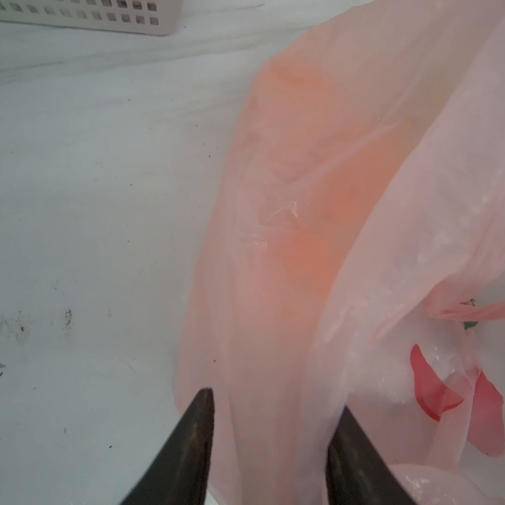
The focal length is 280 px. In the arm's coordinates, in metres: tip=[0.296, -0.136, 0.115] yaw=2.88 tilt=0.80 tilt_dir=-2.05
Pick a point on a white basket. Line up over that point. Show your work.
White basket: at (138, 16)
Spot straight below the gripper: (233, 373)
Offset right in the picture ≈ -0.089 m
Offset up in the picture ≈ 0.255 m
Picture right, in the arm's axes = (cos(yaw), sin(yaw)) = (cos(2.88), sin(2.88)) = (-0.966, 0.259)
Picture up, in the arm's axes = (-sin(yaw), cos(yaw)) = (-0.259, -0.966)
Move = offset right × picture right + offset up × picture up = -0.089 × (-0.966, 0.259) + 0.255 × (-0.259, -0.966) = (0.020, -0.269) m
New position = tip + move = (0.296, -0.136) + (0.020, -0.269) = (0.316, -0.405) m
Length of the move = √(0.020² + (-0.269)²) = 0.270 m
Lined up before the move (within 0.02 m)? 0.270 ≥ 0.02, so no
